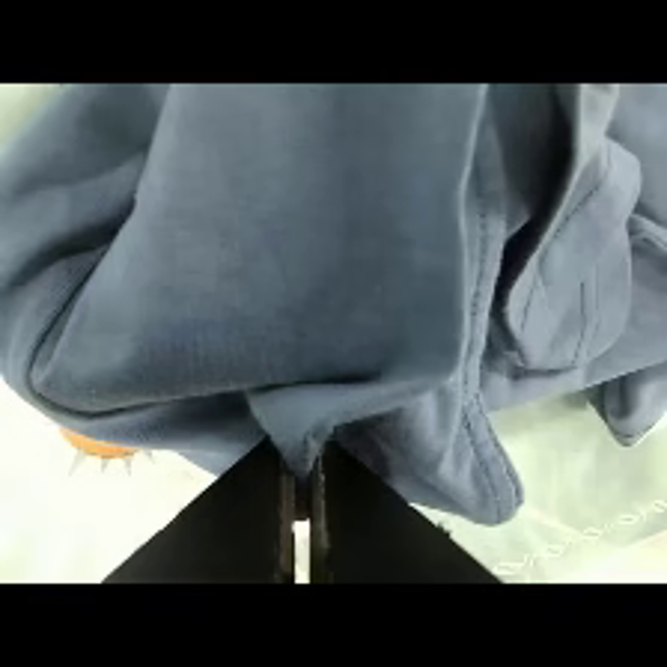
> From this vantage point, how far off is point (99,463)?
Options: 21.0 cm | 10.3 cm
21.0 cm
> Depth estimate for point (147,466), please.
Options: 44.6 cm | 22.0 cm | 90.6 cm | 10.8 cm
22.0 cm
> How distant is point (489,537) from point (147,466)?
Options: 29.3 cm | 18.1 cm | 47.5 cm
18.1 cm
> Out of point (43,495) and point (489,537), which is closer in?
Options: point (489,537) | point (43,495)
point (43,495)
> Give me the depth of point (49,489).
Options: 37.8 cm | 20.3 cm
20.3 cm
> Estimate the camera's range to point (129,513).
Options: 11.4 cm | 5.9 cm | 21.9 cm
21.9 cm
